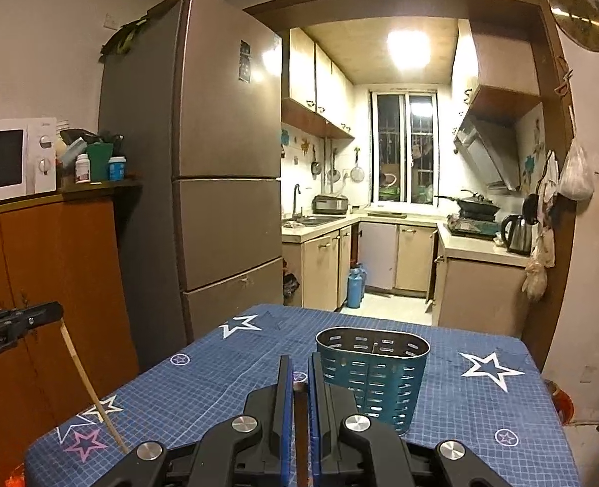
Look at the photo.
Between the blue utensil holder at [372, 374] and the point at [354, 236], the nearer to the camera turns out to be the blue utensil holder at [372, 374].
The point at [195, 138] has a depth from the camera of 2.9 feet.
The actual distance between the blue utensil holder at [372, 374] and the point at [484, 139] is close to 6.7 feet.
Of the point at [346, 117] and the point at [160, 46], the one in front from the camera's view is the point at [160, 46].
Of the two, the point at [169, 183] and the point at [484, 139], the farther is the point at [484, 139].
